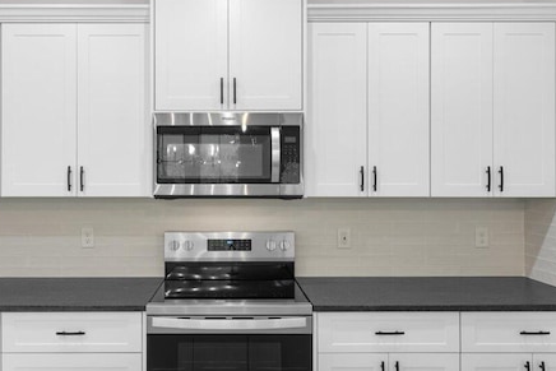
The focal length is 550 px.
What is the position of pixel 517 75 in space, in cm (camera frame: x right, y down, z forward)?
(116, -53, 281)

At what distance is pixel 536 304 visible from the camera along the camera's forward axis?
2.47 metres

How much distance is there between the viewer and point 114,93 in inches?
104

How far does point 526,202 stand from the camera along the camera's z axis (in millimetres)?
3163

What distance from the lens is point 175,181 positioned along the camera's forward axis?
2559 mm

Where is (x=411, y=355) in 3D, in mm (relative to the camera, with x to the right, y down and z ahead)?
(571, 733, 2431)

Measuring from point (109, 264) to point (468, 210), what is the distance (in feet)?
6.58

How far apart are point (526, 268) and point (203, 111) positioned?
1974 mm

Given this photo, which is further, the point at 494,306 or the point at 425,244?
the point at 425,244

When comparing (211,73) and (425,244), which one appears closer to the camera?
(211,73)

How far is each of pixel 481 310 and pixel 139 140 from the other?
1.73m

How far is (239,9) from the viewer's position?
8.48 feet

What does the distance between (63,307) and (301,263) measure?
1.30 m

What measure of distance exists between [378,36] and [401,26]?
12 cm

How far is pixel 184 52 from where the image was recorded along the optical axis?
2.57 m

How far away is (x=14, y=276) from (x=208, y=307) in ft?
4.19

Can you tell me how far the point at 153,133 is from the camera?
255cm

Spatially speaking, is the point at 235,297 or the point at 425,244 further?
the point at 425,244

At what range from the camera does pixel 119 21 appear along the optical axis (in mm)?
2635

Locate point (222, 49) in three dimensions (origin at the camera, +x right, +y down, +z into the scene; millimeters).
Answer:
(-264, -644, 2586)

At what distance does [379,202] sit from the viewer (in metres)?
3.10
